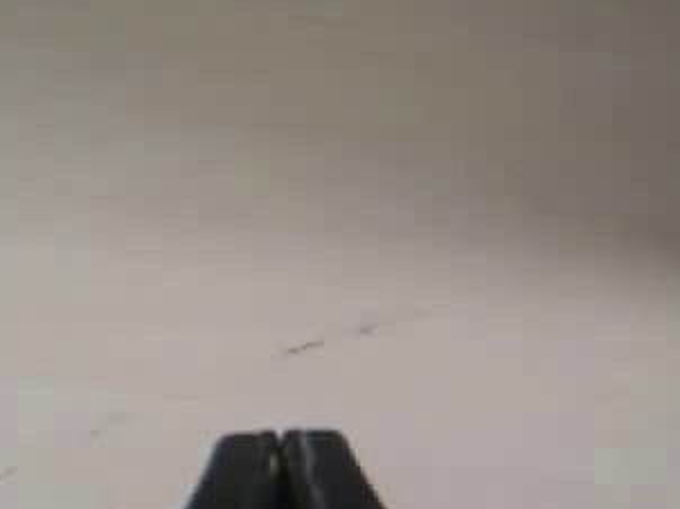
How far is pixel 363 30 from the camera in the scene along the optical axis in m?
0.579

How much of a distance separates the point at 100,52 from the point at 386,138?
15.1 cm

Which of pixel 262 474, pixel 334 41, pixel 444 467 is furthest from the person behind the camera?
pixel 334 41

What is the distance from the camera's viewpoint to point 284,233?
435mm

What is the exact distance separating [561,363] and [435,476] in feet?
0.237

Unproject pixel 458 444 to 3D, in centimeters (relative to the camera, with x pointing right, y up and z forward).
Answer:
(3.7, -6.0, 35.5)

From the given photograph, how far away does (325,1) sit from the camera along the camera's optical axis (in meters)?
0.601

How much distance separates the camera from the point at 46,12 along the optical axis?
1.852 ft

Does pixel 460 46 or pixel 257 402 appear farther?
pixel 460 46

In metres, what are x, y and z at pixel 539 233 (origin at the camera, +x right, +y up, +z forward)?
(0.079, 0.009, 0.450)

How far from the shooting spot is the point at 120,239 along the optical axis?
42.1 cm

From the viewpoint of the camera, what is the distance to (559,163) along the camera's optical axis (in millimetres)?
492

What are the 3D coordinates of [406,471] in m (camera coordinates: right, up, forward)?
(0.020, -0.066, 0.344)

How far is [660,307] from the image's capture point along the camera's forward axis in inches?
16.53

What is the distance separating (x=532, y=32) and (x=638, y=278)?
0.205 m

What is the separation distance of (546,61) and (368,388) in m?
0.259

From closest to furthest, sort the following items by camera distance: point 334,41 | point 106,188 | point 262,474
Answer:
point 262,474, point 106,188, point 334,41

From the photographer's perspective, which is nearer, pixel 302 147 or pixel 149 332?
pixel 149 332

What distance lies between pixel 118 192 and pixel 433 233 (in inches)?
5.06

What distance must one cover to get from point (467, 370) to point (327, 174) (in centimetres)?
12.4

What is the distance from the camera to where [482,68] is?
55.6 cm

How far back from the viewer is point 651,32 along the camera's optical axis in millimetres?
604

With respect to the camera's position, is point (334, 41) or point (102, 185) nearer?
point (102, 185)
